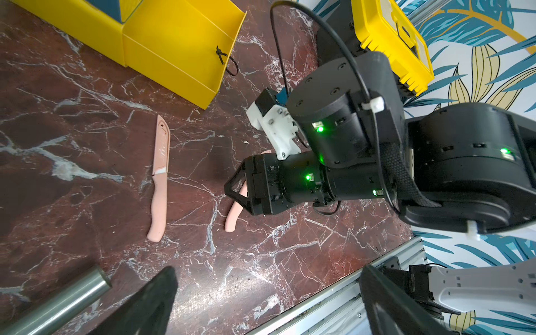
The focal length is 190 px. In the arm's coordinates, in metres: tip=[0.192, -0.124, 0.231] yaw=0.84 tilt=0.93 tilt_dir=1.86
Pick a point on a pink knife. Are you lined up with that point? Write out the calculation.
Pink knife: at (160, 161)
Going straight down, the gripper lands at: (178, 242)
Gap right in the image ≈ -0.039 m
Gap up in the image ≈ 0.106 m
Image right, in the arm's axes = (cos(yaw), sin(yaw)) = (cos(0.84), sin(0.84)) = (0.667, 0.745)
Image up, in the arm's axes = (-sin(yaw), cos(yaw)) = (-0.745, 0.667)
Move = gap right × image right + gap up × image up = -0.039 × (0.667, 0.745) + 0.106 × (-0.745, 0.667) = (-0.105, 0.042) m
Target = tip + move = (0.192, -0.124) + (-0.105, 0.042) = (0.087, -0.082) m
Distance to move = √((-0.105)² + 0.042²) = 0.113 m
Lined up (within 0.02 m)? 0.113 ≥ 0.02, so no
